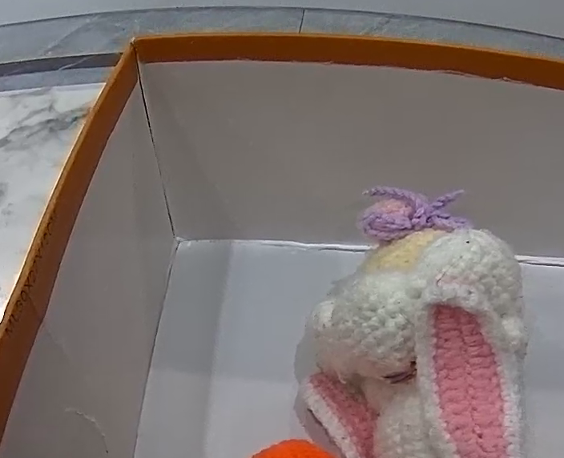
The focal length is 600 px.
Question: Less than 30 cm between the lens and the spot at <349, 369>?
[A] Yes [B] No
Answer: A

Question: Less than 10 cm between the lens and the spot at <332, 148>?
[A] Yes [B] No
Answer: B

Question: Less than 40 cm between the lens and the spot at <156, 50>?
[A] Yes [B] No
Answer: A

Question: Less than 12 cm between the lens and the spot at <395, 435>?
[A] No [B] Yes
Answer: A

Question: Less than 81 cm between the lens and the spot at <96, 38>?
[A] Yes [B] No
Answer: B

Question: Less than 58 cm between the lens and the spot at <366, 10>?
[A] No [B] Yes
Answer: A

